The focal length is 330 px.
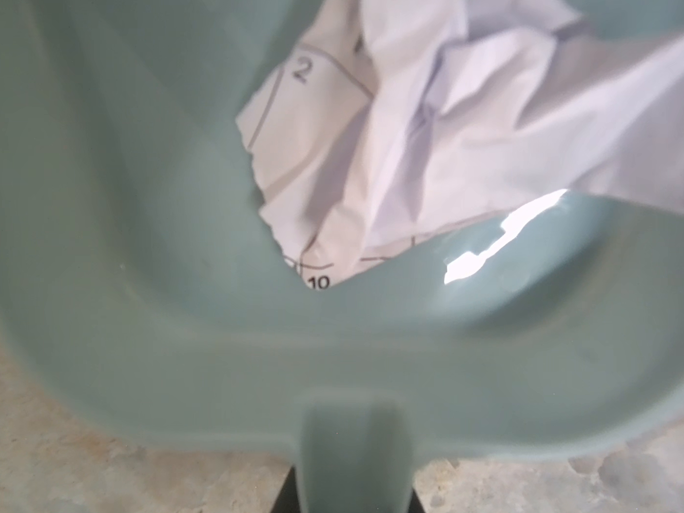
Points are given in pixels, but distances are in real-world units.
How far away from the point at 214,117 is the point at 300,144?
18mm

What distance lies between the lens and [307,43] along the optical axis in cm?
6.2

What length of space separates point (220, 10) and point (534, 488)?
0.449 feet

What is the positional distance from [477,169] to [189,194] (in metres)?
0.060

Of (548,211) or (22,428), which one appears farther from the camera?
(22,428)

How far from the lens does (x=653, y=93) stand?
54mm

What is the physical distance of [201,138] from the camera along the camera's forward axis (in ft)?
0.230

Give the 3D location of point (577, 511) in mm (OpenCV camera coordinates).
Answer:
(73, 74, 97)

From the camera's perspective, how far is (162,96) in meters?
0.068

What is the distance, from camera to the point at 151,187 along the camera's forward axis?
0.243 ft

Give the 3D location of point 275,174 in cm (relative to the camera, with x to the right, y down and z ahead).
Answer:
(-1.4, -1.6, 7.0)

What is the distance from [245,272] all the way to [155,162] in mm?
29

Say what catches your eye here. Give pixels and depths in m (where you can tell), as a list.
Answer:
- crumpled white paper scrap [445, 117]
- pale blue dustpan [142, 220]: 0.077 m

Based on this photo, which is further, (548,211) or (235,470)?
(235,470)

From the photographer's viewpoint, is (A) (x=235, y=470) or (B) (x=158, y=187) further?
(A) (x=235, y=470)

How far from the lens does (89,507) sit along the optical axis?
0.335 feet

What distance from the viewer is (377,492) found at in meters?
0.074

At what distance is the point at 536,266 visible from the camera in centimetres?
7.7
